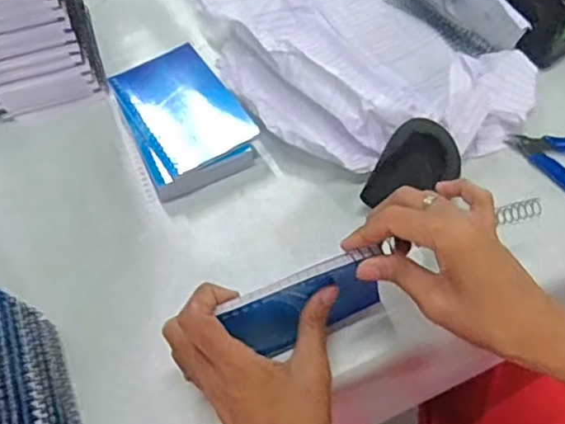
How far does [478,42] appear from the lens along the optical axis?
58.3 cm

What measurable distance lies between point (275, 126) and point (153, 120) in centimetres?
10.4

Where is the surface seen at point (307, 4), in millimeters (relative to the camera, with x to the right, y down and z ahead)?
(28, -205, 623)

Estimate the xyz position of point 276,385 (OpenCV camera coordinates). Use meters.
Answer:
(-0.001, 0.106, 0.381)

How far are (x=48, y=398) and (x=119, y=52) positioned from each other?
0.34 metres

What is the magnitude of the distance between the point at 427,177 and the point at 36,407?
1.019 feet

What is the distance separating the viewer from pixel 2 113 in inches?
23.05

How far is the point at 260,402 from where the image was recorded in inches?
14.82

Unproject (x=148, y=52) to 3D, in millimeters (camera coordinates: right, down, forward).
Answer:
(-122, -152, 627)

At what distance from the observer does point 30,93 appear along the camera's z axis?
58.3cm

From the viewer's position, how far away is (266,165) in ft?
1.78

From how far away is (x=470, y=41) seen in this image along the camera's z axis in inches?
23.21

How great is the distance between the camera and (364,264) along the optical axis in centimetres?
39.4

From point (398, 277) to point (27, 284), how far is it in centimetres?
28.5

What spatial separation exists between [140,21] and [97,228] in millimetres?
237

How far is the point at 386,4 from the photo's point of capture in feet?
2.08

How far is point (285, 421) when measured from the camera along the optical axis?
1.227 feet
